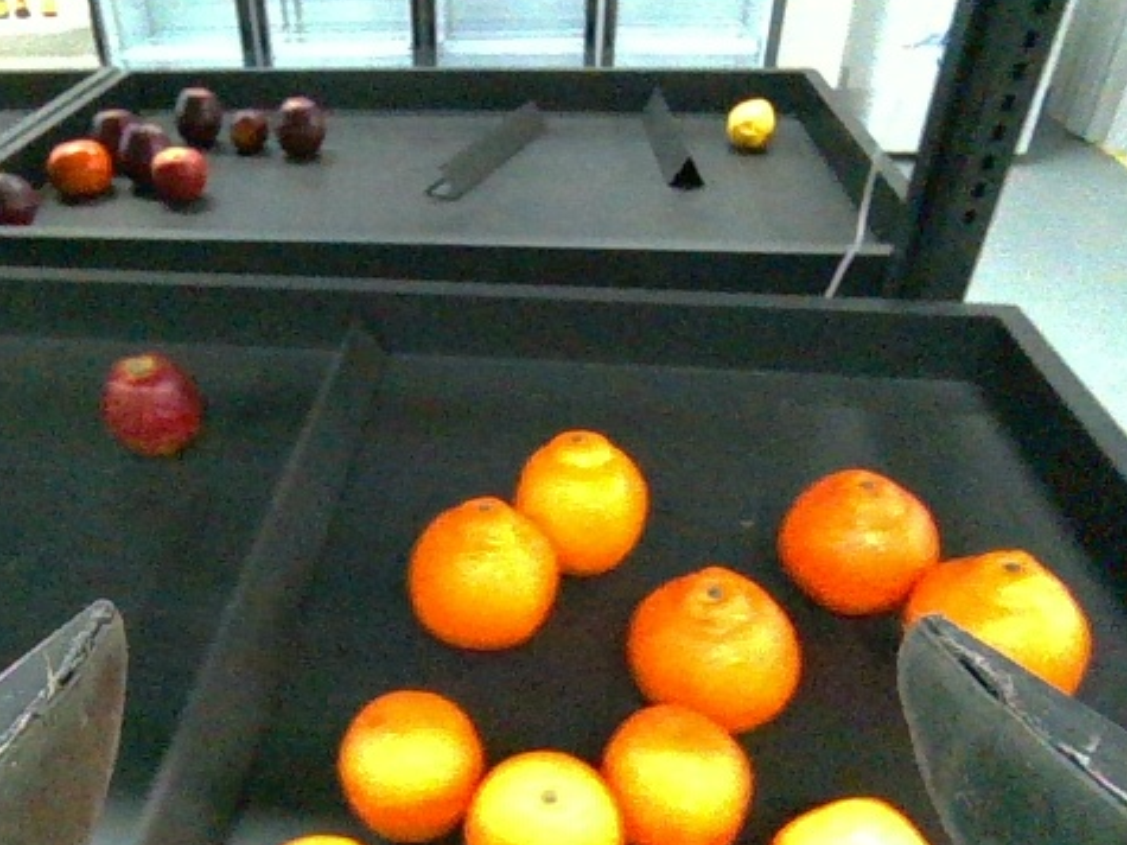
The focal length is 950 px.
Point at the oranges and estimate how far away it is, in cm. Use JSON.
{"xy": [712, 646], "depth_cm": 51.8}
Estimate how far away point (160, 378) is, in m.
0.790
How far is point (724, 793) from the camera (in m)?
0.460
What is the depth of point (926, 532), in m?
0.595
